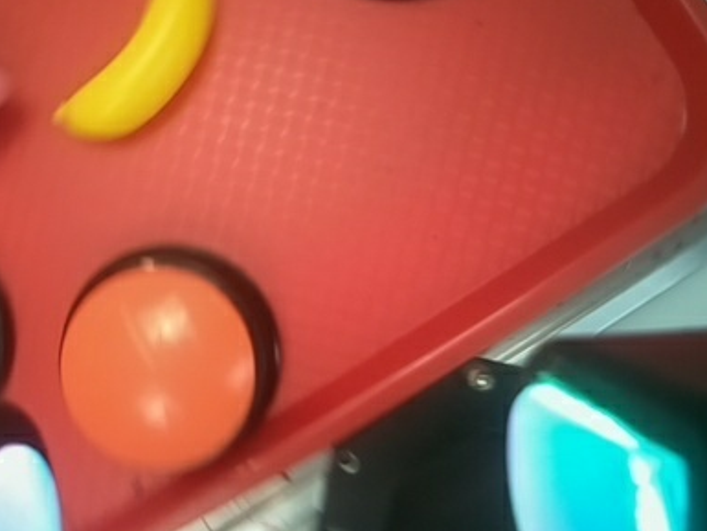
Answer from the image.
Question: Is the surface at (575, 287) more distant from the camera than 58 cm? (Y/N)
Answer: N

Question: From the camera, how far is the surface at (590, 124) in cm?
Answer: 25.6 cm

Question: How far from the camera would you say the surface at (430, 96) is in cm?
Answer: 24.9 cm

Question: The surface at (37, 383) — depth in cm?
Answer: 24.0 cm

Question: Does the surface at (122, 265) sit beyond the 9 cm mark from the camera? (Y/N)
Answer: Y

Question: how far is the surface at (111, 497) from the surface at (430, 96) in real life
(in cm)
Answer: 21.1 cm

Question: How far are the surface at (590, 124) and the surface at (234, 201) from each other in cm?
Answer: 15.1 cm

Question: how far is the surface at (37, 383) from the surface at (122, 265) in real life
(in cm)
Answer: 6.9 cm

